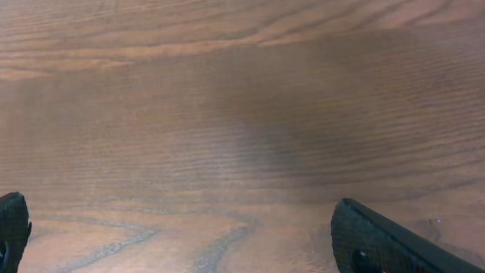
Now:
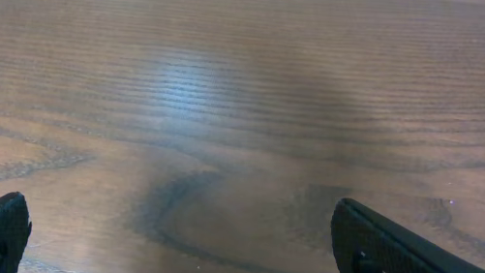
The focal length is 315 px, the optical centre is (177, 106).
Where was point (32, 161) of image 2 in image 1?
[120, 240]
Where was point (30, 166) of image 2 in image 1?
[120, 244]
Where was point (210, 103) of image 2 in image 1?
[234, 170]
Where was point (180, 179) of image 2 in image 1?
[223, 236]
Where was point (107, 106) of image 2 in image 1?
[161, 188]
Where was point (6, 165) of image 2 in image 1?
[104, 245]
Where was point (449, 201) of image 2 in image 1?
[437, 220]
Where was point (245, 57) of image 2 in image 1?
[255, 124]
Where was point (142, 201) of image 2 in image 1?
[199, 258]
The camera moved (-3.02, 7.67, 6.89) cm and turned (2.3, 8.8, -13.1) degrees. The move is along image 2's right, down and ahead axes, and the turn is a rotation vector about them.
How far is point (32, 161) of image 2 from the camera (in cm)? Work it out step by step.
Same point in image 1: (120, 240)
Lens distortion: small
Corrected for the turn = (120, 240) rotated by (-2.3, -8.8, 13.1) degrees = (34, 239)
Shift in y = 239 - 161 = 78 px
Pixels from centre = 239 - 106 = 133 px
Depth = (focal length * move down - pixels from centre * move ahead) / shift = (315 * 7.67 - 133 * 6.89) / 78 = (2416.05 - 916.37) / 78 = 1499.68 / 78 = 19.2 cm
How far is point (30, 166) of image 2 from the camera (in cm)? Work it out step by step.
Same point in image 1: (120, 244)
Lens distortion: small
Corrected for the turn = (120, 244) rotated by (-2.3, -8.8, 13.1) degrees = (33, 243)
Shift in y = 243 - 166 = 77 px
Pixels from centre = 243 - 106 = 137 px
Depth = (focal length * move down - pixels from centre * move ahead) / shift = (315 * 7.67 - 137 * 6.89) / 77 = (2416.05 - 943.93) / 77 = 1472.12 / 77 = 19.1 cm
